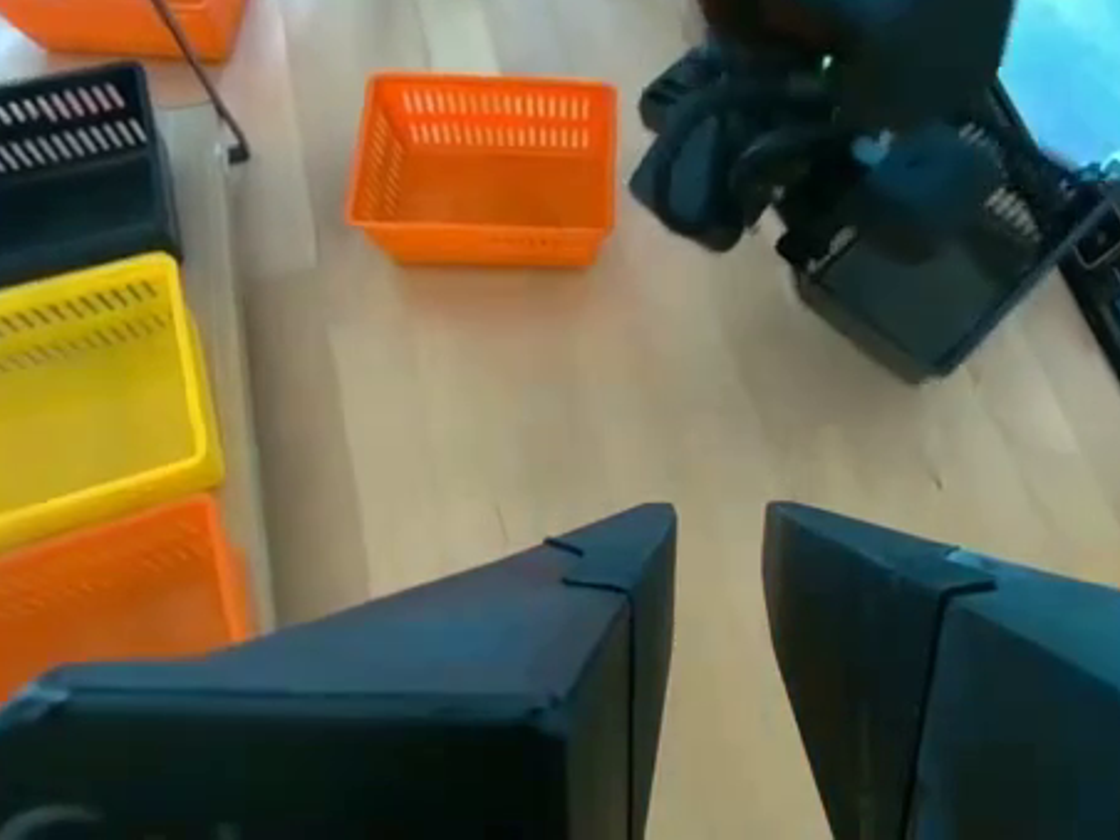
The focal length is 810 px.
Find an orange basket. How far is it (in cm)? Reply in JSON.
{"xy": [484, 149], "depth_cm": 54.5}
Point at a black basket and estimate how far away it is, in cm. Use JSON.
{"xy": [11, 187], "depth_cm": 46.5}
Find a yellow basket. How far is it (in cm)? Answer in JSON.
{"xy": [33, 427], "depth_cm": 41.3}
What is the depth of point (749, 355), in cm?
50.6
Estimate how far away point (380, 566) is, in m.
0.44
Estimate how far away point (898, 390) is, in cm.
50.4
